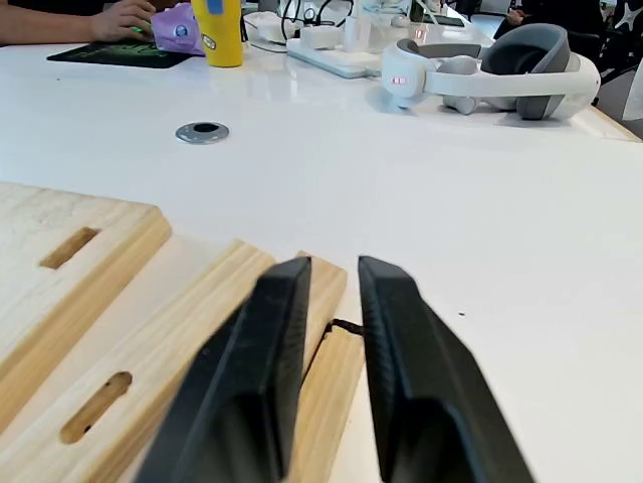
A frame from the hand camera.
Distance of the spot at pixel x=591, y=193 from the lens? About 11.1 in
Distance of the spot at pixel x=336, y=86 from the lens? About 19.1 in
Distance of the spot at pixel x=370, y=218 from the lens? About 9.6 in
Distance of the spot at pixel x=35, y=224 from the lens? About 7.3 in
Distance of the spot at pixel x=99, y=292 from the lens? About 6.5 in
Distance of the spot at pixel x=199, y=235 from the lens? About 8.5 in
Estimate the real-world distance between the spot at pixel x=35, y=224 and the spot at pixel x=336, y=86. About 17.2 in
